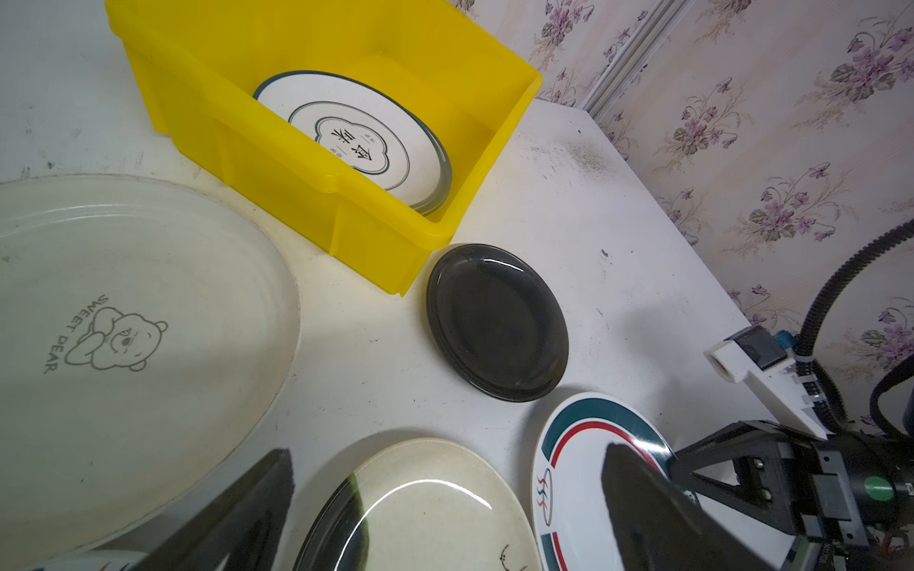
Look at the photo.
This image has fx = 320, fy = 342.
Verify: width of the glossy black plate seen at x=496, y=322 > 9 centimeters? (yes/no)
yes

What distance is there between the white plate seen at x=347, y=115 and the glossy black plate seen at x=496, y=322? Measure in centimetres.
25.4

In terms of depth, which comes first from the camera: the yellow plastic bin or the cream plate seen at x=426, y=510?
cream plate

